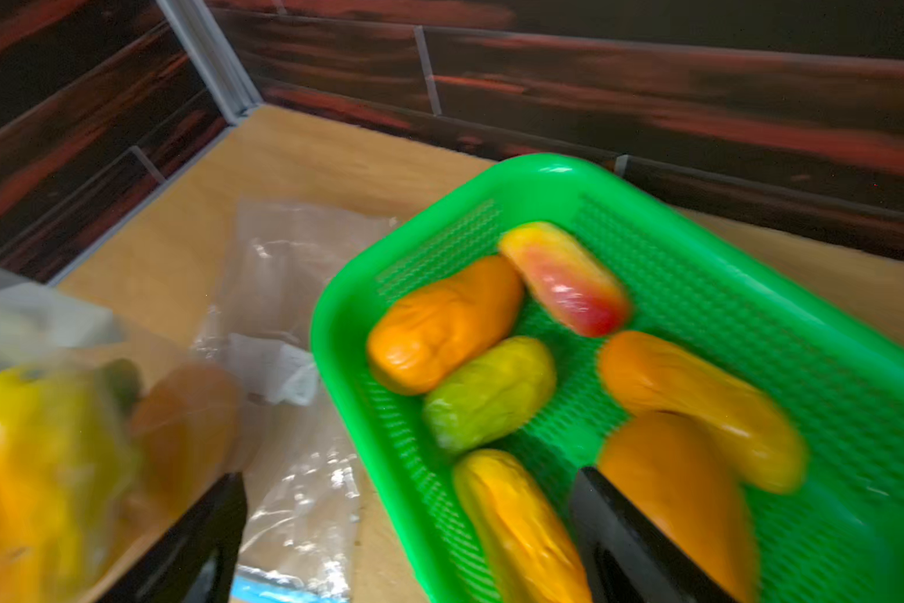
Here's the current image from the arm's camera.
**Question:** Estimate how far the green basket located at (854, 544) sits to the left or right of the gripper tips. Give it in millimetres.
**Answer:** right 260 millimetres

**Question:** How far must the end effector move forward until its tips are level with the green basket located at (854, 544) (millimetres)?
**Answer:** 73 millimetres

